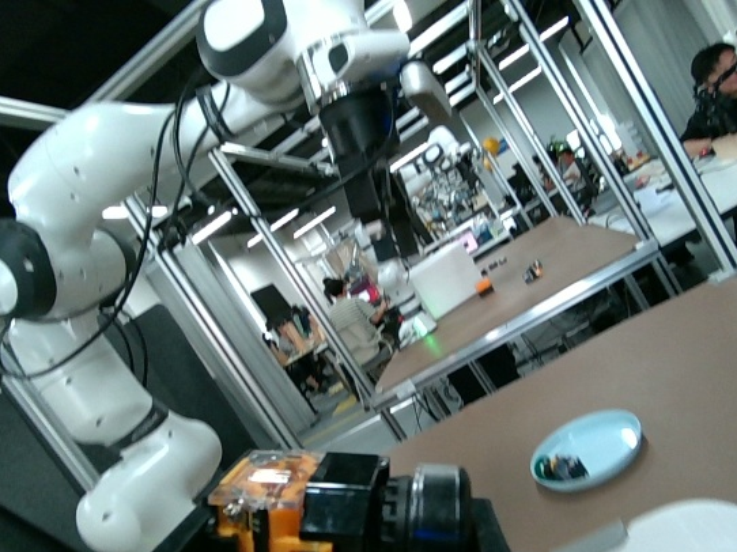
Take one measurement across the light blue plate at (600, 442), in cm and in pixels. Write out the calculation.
Actual size ≈ 17.8 cm
Edge pixels: (535, 478), (639, 425)
Size in pixels = √((639 − 535)² + (478 − 425)²) = 117 px
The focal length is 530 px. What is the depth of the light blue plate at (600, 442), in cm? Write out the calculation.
Distance = focal length × actual size ÷ size in pixels = 530 × 17.8 ÷ 117 = 80.6 cm
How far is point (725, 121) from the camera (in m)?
2.25
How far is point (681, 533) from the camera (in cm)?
40.4
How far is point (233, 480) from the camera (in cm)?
14.2
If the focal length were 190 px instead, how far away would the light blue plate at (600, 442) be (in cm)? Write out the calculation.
Distance = focal length × actual size ÷ size in pixels = 190 × 17.8 ÷ 117 = 28.9 cm
